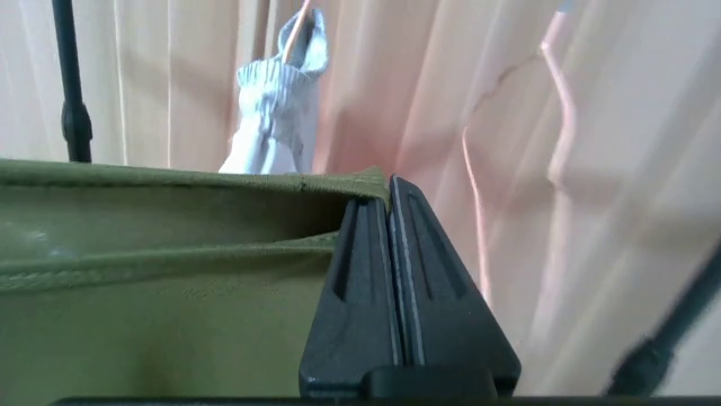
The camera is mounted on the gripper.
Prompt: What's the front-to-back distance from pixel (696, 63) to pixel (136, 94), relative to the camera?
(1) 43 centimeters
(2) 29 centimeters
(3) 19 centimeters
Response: (2) 29 centimeters

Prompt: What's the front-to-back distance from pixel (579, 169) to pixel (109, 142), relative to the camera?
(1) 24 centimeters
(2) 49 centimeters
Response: (1) 24 centimeters

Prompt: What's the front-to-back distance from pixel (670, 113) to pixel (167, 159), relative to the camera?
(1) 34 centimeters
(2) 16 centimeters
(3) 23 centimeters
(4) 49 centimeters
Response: (1) 34 centimeters

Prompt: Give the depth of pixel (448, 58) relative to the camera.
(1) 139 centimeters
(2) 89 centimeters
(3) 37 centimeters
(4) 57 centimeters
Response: (4) 57 centimeters

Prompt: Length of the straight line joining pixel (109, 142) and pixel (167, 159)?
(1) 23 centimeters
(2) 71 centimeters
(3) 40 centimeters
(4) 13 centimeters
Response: (4) 13 centimeters

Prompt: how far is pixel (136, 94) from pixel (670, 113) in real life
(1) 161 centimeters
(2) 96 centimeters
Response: (2) 96 centimeters

